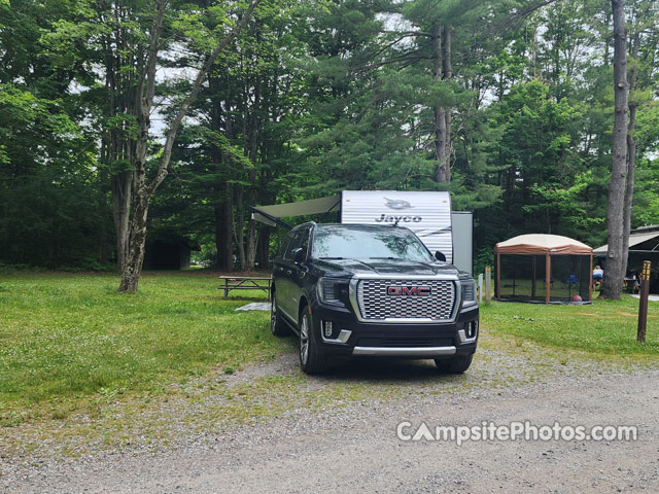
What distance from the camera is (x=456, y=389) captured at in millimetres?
5543

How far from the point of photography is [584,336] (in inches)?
358

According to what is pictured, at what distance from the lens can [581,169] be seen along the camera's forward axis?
30.0m

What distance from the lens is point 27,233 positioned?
27.9 m

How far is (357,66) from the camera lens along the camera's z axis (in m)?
21.8

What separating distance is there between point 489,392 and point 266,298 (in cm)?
1083

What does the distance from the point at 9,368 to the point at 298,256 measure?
377cm

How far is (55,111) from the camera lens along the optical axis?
22156 millimetres

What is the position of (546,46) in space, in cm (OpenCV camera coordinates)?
(1483, -1370, 3428)

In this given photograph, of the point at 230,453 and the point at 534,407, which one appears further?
the point at 534,407

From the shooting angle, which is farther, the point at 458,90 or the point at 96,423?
the point at 458,90

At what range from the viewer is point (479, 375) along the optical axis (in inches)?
246

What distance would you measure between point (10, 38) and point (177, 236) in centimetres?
1641

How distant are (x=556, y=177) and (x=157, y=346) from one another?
28500 mm

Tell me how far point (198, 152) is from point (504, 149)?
19079mm

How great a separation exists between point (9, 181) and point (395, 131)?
21.1 m

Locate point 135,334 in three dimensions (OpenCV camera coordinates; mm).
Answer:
(-3235, 1467, 8352)

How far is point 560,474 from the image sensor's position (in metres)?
3.33

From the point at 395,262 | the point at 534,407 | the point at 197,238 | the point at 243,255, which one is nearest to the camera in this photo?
the point at 534,407

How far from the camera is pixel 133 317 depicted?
10.4 m

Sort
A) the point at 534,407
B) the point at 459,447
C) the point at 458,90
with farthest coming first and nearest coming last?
the point at 458,90, the point at 534,407, the point at 459,447

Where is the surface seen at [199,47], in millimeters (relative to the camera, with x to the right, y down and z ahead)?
(-3974, -6079, 15289)

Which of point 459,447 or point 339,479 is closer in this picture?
point 339,479
